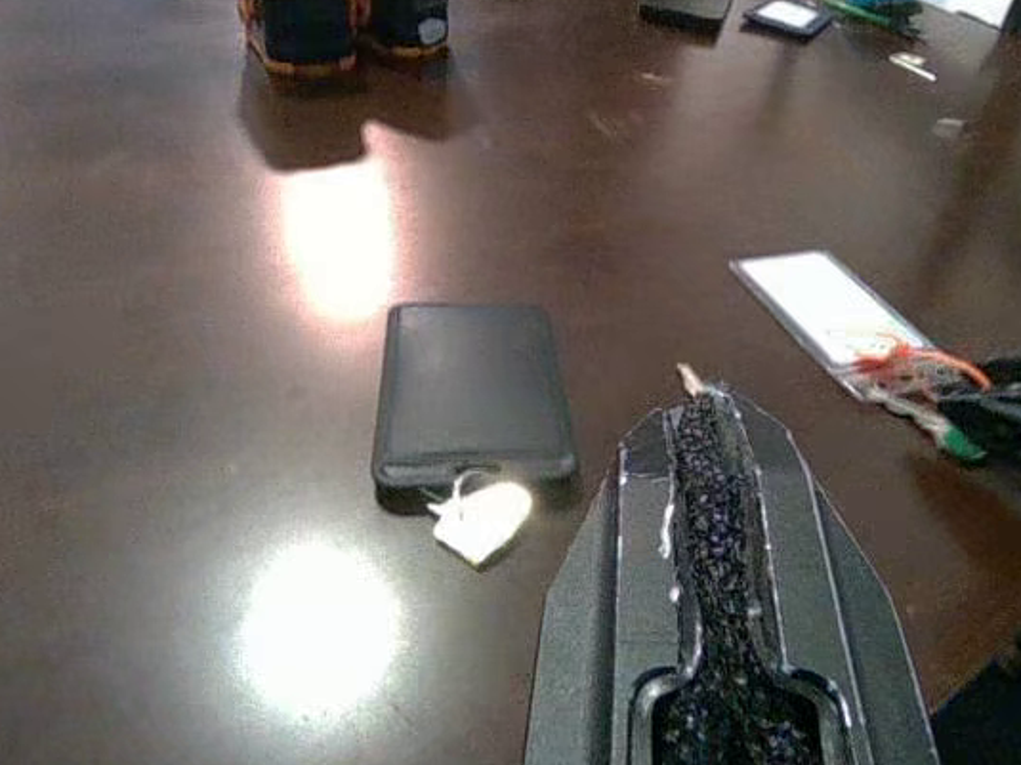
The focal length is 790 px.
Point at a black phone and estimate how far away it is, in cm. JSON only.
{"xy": [472, 392], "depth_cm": 28.8}
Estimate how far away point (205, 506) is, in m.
0.242
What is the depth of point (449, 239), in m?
0.376
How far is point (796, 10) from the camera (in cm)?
77.5
